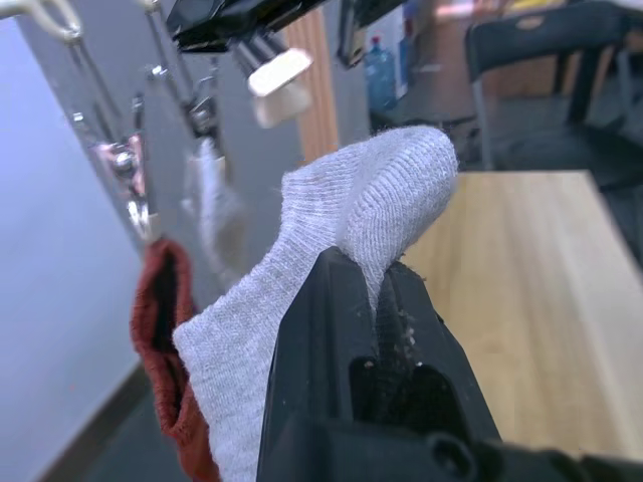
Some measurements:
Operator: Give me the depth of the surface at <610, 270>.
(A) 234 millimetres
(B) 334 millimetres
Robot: (B)
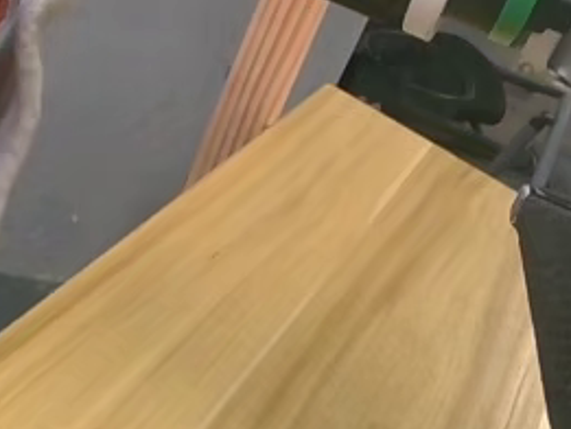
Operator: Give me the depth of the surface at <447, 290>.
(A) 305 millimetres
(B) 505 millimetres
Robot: (B)
